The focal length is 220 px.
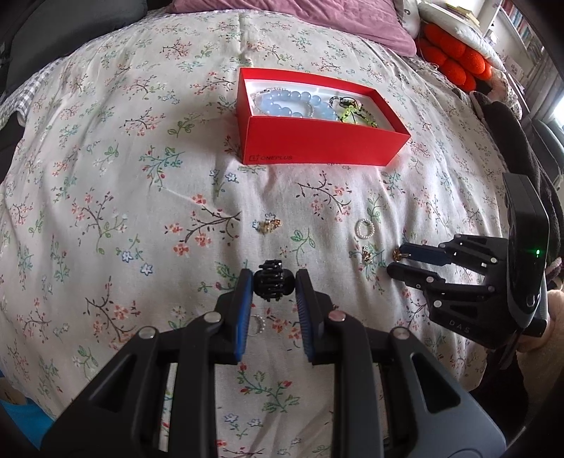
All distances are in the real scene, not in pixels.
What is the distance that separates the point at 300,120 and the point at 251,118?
0.04 metres

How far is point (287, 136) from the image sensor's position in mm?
173

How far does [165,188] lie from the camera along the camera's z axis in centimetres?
16.8

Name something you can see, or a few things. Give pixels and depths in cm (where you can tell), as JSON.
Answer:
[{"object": "blue bead bracelet", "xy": [293, 104]}, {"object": "red box", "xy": [319, 148], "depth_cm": 19.4}]

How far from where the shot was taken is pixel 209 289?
0.475ft

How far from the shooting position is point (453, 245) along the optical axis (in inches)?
6.34

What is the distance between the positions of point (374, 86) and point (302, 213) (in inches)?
12.99

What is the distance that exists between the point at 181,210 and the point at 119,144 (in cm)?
11.8

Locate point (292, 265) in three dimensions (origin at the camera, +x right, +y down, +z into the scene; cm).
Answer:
(1.5, 3.4, 16.5)

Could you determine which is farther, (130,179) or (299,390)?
(130,179)

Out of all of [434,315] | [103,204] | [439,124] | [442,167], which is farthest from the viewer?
[439,124]

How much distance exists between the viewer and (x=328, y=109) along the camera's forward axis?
0.20 m

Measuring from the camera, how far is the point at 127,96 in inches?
8.24

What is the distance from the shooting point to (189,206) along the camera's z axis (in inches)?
6.53

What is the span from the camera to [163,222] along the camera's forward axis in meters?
0.16

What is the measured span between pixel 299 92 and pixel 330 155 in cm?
7.8

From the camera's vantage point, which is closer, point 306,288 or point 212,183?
point 306,288

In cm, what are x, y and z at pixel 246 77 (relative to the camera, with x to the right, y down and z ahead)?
(-2.8, -15.5, 19.4)
